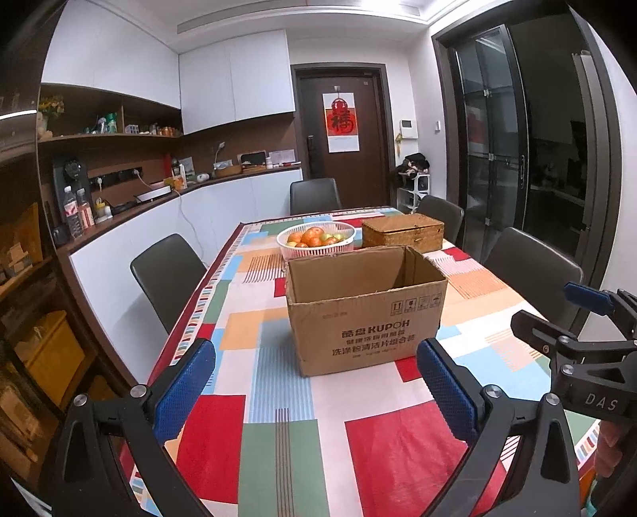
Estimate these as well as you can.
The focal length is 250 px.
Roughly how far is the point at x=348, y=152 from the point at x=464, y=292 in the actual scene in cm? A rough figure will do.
~227 cm.
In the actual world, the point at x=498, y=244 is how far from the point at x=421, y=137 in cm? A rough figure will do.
~197 cm.
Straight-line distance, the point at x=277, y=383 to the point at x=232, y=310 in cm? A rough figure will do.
~26 cm.
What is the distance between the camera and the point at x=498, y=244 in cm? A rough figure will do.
~66 cm.
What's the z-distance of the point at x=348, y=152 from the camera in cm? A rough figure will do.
~238 cm.
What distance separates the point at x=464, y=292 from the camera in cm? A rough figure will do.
~53 cm.
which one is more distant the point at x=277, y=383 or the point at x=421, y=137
The point at x=421, y=137.
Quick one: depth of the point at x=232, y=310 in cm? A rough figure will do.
~57 cm.
